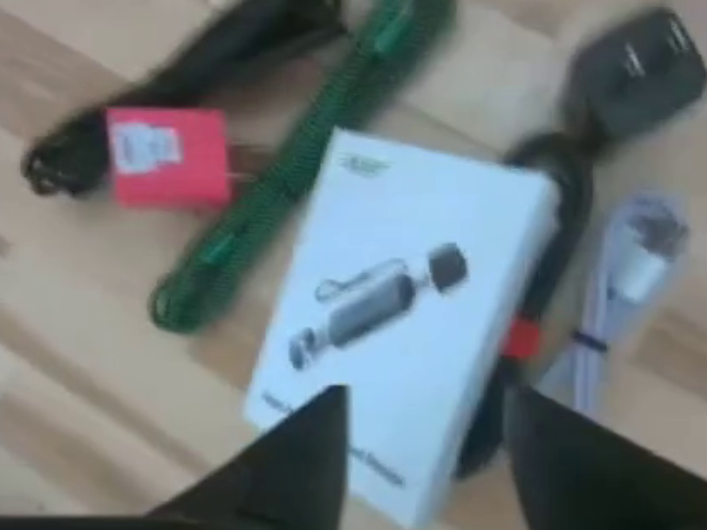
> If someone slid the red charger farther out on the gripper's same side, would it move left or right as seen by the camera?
Left
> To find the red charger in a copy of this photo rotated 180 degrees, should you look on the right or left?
Right
